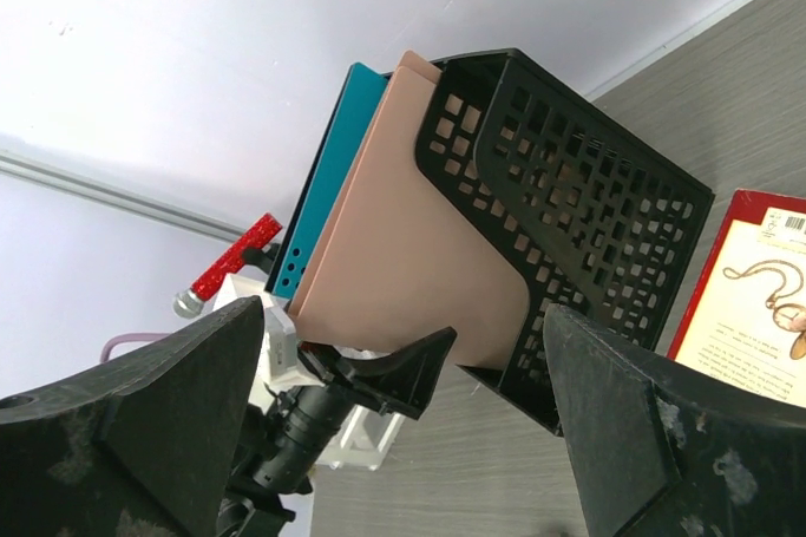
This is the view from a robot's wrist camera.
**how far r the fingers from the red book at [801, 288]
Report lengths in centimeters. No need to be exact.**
I'd put it at 36 centimetres.

